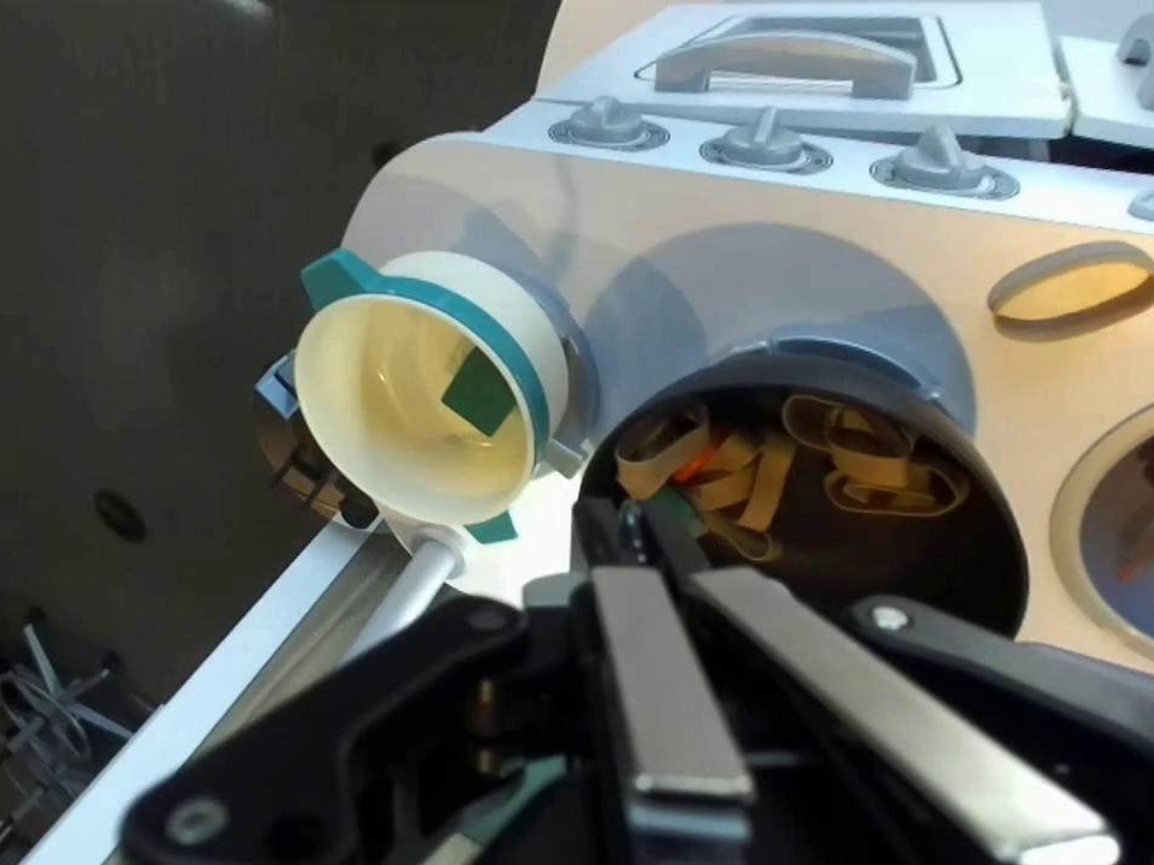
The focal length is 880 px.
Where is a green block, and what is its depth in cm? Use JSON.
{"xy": [482, 400], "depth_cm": 44.7}
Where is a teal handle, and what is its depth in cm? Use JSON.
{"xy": [338, 278], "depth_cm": 40.6}
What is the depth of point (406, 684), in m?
0.101
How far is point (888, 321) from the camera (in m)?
0.370
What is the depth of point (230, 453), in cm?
238.8
